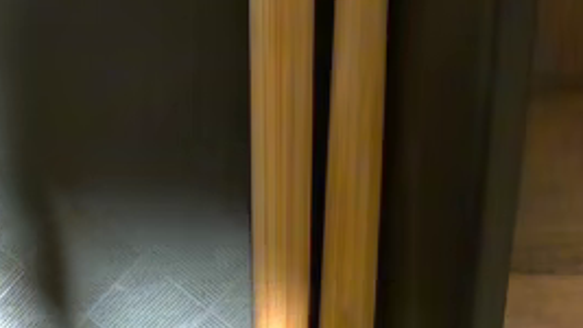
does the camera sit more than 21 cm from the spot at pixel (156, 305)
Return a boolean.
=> False
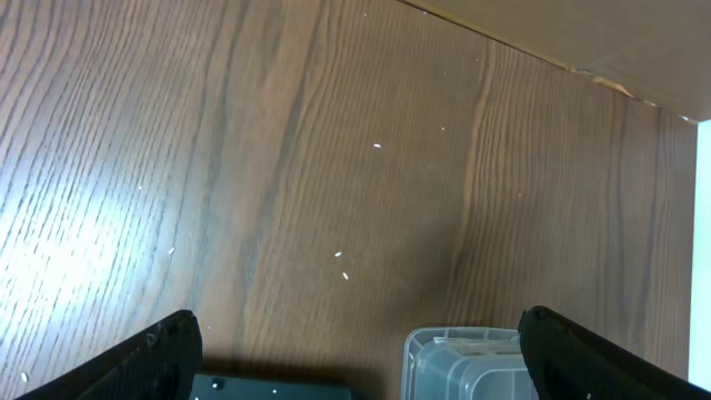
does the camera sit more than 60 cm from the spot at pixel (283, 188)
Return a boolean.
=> False
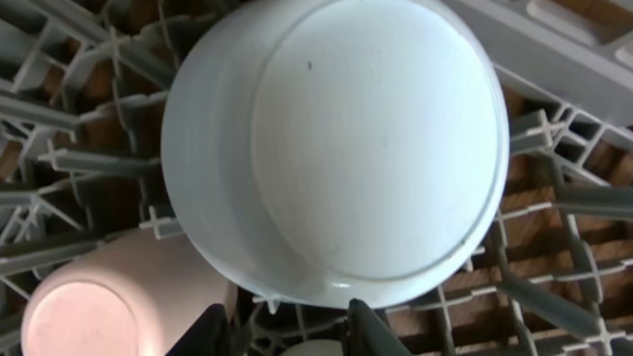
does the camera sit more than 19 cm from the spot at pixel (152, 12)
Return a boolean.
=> True
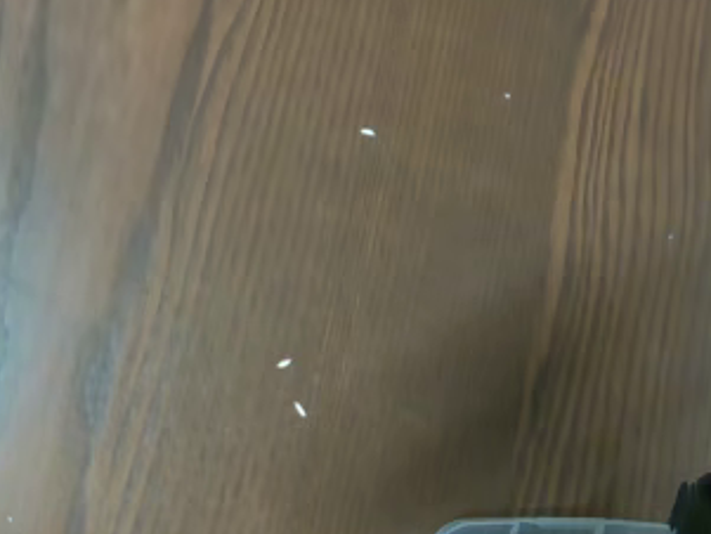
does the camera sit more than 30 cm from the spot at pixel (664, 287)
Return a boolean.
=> True
